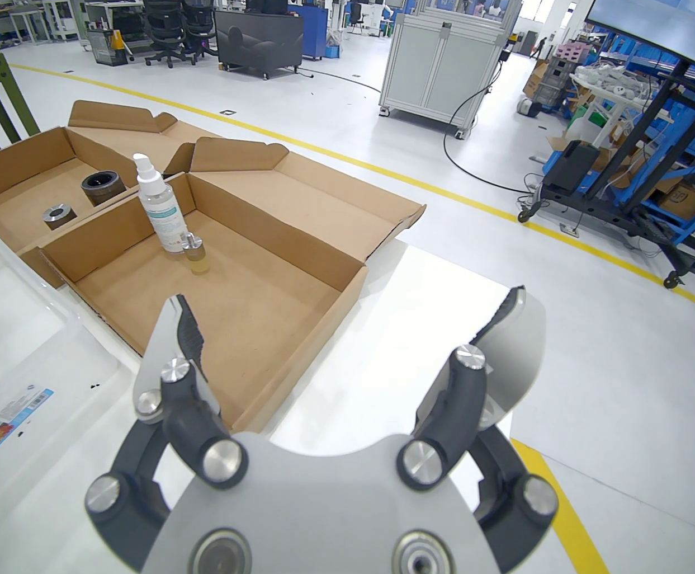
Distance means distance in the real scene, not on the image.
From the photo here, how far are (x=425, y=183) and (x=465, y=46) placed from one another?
4.593 feet

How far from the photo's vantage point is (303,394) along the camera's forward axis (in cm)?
28.4

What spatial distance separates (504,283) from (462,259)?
231 millimetres

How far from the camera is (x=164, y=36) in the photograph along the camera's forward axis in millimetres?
2884

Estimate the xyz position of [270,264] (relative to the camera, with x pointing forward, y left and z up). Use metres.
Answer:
(0.388, 0.115, 0.033)

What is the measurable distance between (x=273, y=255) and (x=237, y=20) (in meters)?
3.95

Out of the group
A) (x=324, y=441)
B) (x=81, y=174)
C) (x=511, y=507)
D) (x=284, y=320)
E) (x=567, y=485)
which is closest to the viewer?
(x=511, y=507)

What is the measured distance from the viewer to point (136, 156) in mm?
275

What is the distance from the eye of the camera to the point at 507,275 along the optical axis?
4.493ft

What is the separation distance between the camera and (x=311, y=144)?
6.636 ft

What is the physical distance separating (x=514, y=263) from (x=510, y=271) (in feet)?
0.29

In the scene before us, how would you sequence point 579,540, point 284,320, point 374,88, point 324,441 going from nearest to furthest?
point 324,441 → point 284,320 → point 579,540 → point 374,88

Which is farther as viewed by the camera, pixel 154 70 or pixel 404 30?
pixel 154 70

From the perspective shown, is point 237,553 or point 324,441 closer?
point 237,553

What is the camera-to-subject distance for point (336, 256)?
0.34 metres

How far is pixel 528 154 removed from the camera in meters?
2.56

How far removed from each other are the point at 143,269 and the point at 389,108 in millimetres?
3169

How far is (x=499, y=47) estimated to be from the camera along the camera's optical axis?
200.8cm

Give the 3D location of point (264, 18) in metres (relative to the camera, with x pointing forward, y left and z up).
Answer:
(2.660, 0.924, 2.988)

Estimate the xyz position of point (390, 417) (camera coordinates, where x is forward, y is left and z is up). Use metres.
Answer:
(0.283, -0.043, -0.136)

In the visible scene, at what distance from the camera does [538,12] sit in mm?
4633

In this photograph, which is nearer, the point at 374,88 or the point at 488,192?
the point at 488,192

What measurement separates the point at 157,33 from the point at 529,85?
216.74 inches
